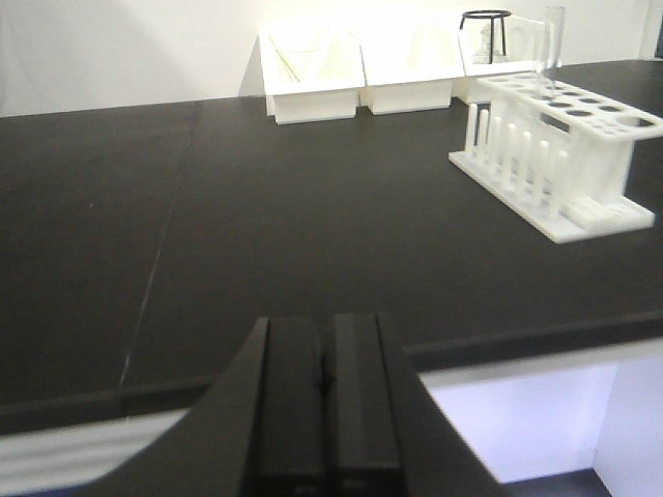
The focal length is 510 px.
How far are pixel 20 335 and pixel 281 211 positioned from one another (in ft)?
0.87

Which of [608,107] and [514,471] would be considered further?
[514,471]

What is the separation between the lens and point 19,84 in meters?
0.94

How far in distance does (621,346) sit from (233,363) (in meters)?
0.38

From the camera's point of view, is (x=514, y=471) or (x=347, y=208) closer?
(x=347, y=208)

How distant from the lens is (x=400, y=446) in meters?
0.07

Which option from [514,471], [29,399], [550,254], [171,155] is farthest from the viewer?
[514,471]

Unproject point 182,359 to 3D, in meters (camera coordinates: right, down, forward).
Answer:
(-0.096, 0.095, 0.360)

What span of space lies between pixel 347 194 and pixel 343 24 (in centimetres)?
52.5

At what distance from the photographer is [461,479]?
0.217 ft

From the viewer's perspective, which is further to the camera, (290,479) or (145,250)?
(145,250)

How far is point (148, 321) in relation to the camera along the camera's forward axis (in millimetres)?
398

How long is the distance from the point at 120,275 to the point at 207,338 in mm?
130

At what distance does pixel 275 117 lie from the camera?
861mm

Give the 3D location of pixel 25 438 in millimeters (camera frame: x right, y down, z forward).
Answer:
(-199, 145, 347)

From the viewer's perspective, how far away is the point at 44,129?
2.863 ft

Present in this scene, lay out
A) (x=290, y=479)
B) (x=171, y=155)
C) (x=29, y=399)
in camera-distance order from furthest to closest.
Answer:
(x=171, y=155), (x=29, y=399), (x=290, y=479)

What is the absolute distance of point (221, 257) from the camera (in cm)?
47.4

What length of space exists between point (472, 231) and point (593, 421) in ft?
2.66

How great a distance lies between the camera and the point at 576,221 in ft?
1.54

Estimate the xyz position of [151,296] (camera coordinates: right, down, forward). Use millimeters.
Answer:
(-140, 59, 427)

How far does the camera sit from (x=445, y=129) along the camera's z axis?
75.4 centimetres

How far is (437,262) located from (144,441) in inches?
10.67
